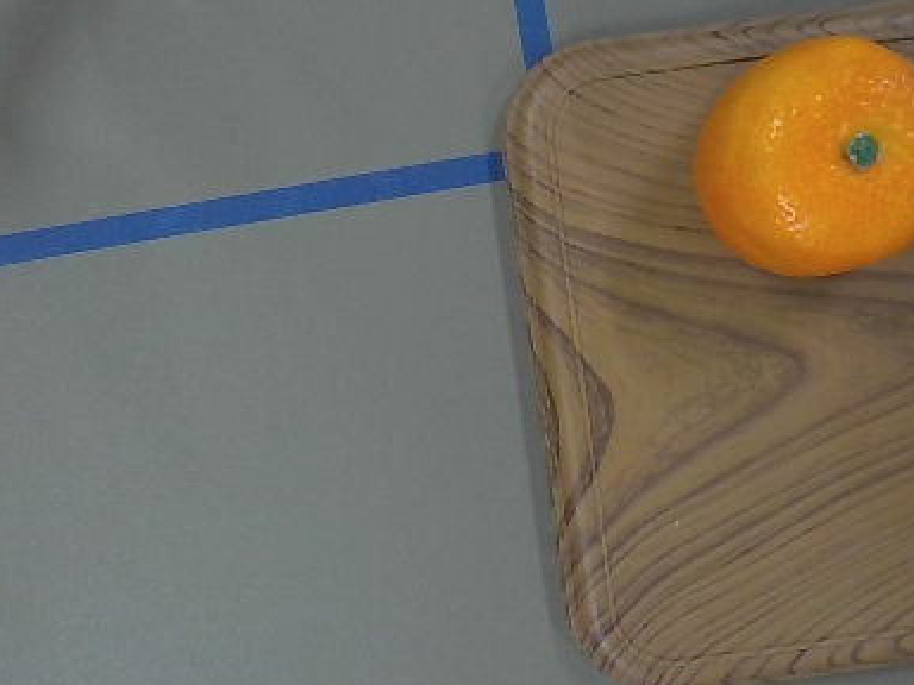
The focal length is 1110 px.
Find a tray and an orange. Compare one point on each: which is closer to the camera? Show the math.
Tray: pixel (910, 460), depth: about 36.0 cm
Orange: pixel (824, 151), depth: about 31.0 cm
Depths: 31.0 < 36.0
Closer to the camera: orange
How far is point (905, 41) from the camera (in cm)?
36.2
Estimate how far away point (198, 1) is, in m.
0.372
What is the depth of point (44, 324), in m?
0.370
